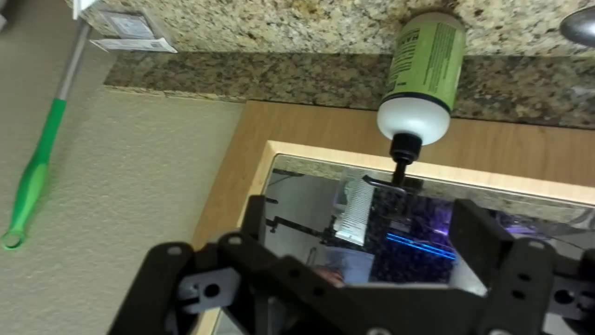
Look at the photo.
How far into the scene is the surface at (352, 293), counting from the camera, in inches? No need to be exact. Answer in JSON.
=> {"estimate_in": 4}
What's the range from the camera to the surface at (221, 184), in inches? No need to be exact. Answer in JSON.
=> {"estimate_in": 17}
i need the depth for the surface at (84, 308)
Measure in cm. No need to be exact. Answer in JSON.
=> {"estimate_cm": 46}
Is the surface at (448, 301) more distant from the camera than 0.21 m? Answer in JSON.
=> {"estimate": false}
